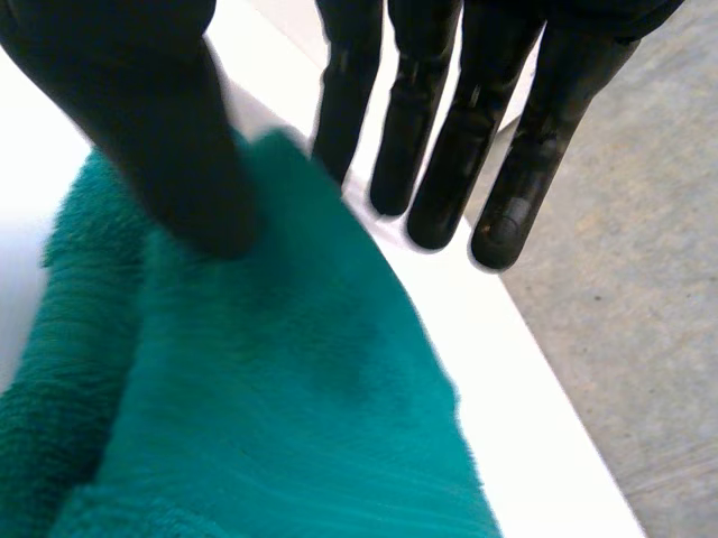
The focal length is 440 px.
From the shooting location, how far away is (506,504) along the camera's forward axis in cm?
28.9

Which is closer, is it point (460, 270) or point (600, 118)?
point (460, 270)

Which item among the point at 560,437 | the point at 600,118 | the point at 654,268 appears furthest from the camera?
the point at 600,118

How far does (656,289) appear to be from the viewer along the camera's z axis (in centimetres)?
54.1

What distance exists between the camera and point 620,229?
1.960ft

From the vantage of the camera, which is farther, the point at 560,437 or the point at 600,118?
the point at 600,118

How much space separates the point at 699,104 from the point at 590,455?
1.593ft

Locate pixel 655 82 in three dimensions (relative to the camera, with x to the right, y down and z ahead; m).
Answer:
(0.443, -0.270, 0.645)

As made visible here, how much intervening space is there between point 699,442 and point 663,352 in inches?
3.87

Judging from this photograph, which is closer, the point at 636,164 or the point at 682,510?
the point at 682,510

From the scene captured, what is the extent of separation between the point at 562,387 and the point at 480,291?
0.165 m

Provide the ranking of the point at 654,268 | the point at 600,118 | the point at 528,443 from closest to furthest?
the point at 528,443 → the point at 654,268 → the point at 600,118

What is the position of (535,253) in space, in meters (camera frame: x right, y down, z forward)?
(0.274, -0.017, 0.668)

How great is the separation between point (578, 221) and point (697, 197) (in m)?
0.141

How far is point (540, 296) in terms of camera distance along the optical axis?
63.9 cm

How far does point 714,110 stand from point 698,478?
457 millimetres

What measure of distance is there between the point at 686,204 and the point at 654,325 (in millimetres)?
164

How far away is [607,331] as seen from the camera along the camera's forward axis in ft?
1.838

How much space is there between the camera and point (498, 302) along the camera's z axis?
0.595 metres

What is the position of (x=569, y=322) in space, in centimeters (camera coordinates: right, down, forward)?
(29.1, 7.7, 59.7)

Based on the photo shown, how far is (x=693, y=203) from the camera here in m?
0.549

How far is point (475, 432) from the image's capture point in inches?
12.82

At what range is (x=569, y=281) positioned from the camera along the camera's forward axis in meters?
0.618
